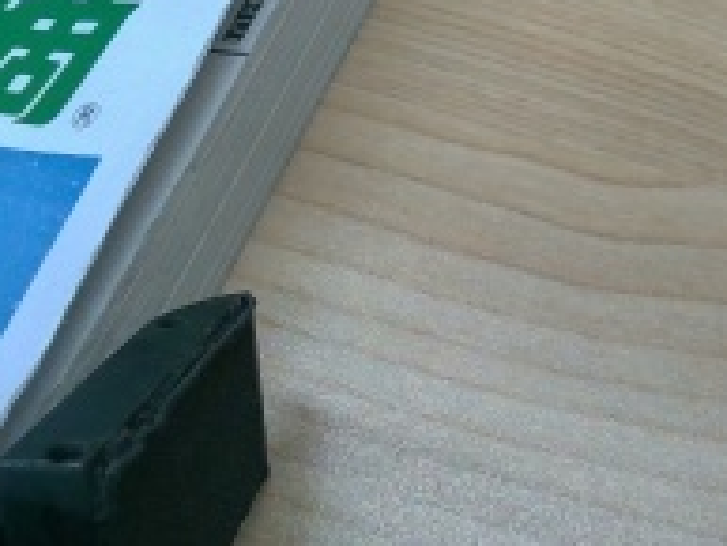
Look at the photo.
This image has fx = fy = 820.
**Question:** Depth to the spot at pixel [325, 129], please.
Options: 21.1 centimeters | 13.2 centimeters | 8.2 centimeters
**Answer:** 13.2 centimeters

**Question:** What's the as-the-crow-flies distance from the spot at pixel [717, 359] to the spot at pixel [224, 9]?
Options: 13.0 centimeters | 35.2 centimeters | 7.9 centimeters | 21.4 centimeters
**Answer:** 7.9 centimeters

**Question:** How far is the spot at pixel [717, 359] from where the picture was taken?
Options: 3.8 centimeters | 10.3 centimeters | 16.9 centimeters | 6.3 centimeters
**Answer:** 10.3 centimeters

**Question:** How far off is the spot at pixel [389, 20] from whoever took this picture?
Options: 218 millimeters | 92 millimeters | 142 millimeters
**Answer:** 142 millimeters

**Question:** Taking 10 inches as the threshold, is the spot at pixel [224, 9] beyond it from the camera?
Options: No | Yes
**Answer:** No

